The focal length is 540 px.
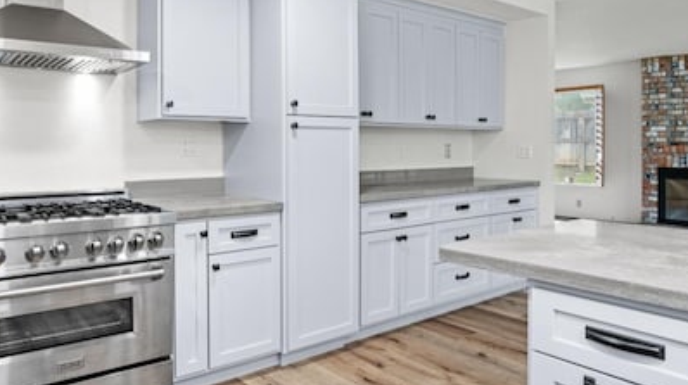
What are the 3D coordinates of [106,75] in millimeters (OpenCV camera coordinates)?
(-1298, -641, 2777)

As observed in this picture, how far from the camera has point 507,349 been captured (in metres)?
3.43

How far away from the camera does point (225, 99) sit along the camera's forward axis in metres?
2.95

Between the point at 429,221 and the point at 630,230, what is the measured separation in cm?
179

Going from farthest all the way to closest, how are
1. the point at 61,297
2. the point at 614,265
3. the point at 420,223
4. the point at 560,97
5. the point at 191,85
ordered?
the point at 560,97
the point at 420,223
the point at 191,85
the point at 61,297
the point at 614,265

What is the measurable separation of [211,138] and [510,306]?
259 centimetres

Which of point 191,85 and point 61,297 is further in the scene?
point 191,85

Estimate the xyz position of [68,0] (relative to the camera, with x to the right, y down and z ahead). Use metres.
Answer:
(-1.46, -1.02, 2.64)

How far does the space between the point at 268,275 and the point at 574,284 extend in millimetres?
1750

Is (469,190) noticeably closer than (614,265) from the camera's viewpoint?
No

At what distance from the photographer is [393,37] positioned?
397 centimetres

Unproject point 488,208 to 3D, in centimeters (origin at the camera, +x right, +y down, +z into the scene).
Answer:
(107, 11, 433)

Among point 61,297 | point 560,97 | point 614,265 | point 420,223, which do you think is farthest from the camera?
point 560,97

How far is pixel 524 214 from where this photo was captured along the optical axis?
4.69 meters

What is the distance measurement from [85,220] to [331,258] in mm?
1428

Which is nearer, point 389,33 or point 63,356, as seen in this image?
point 63,356

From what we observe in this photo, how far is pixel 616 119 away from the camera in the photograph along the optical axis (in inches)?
345

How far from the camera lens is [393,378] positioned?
9.65 feet

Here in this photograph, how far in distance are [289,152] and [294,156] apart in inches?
1.6

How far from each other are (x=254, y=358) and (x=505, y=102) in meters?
3.31

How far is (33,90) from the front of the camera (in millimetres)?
2569

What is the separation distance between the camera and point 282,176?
9.49ft

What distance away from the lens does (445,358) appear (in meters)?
3.26
